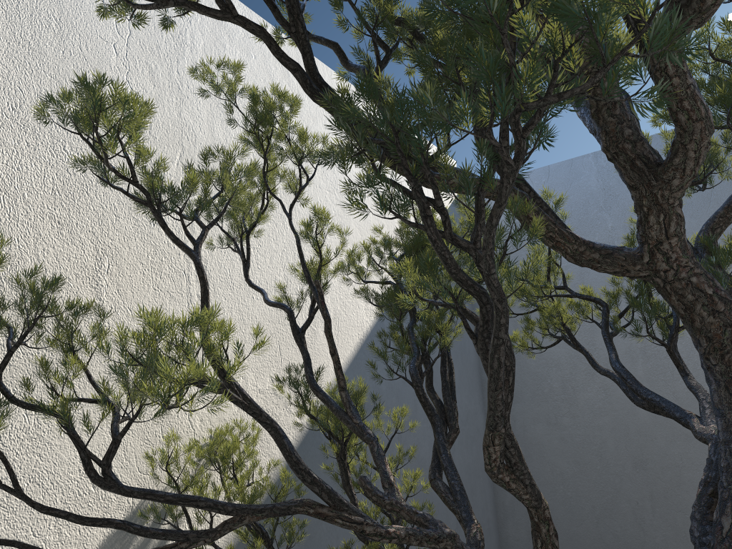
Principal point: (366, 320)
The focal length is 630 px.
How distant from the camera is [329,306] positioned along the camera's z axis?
315cm

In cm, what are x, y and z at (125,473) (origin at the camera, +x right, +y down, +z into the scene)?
(-77, 49, 203)

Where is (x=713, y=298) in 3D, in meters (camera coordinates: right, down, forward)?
(0.74, -0.05, 1.34)

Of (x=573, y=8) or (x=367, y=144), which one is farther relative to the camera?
(x=367, y=144)

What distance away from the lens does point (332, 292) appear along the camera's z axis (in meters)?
3.19

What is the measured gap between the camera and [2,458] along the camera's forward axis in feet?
4.00

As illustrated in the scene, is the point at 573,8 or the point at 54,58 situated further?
the point at 54,58

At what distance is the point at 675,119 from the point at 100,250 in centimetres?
172

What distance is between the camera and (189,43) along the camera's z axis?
260cm

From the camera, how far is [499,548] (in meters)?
4.44

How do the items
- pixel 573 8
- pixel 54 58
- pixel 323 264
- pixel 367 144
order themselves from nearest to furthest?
1. pixel 573 8
2. pixel 367 144
3. pixel 323 264
4. pixel 54 58

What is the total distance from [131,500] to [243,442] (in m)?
0.46

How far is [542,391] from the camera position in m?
4.40

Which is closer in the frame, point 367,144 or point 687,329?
point 367,144

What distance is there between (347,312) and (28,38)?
1.82 metres

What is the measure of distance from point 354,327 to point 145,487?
1.49 meters

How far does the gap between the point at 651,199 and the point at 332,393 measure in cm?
127

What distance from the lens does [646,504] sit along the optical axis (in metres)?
3.98

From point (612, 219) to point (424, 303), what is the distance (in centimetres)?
336

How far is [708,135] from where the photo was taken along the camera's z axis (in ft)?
3.85

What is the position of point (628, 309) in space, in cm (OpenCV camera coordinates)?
(87, -4, 209)

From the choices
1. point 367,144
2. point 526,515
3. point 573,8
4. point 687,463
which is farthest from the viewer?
point 526,515

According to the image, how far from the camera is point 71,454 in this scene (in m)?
1.88
